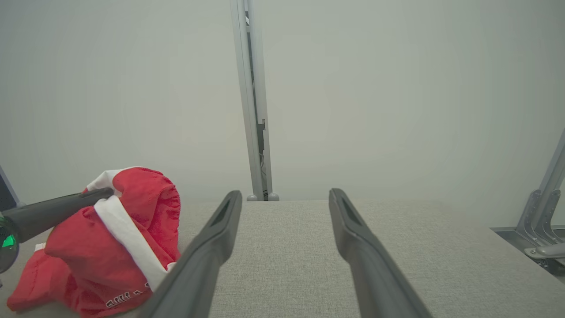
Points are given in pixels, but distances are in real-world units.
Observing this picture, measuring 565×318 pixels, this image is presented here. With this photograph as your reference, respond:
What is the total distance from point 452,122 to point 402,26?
1.030 ft

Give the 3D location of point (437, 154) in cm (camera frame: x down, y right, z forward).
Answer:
(-7.3, 49.3, 68.0)

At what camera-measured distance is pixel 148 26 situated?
0.584 m

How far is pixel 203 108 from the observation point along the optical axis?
0.663m

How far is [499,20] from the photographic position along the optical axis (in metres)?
0.529

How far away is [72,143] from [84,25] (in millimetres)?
376

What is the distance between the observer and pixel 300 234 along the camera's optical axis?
1.132 feet

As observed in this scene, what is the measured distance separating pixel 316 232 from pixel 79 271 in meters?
0.286

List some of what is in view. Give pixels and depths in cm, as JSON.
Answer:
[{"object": "garment", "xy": [106, 247], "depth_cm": 19.1}]

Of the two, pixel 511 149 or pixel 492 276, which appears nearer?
pixel 492 276

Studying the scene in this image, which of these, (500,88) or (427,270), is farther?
(500,88)

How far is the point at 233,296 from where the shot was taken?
24.2 centimetres

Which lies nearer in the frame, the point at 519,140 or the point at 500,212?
the point at 519,140

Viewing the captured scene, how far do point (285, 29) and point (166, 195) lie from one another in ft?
1.819

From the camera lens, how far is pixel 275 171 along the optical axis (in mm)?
743

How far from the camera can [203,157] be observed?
2.371ft

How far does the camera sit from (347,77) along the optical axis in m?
0.615

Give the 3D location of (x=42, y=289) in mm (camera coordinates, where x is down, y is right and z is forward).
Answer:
(134, -284, 242)
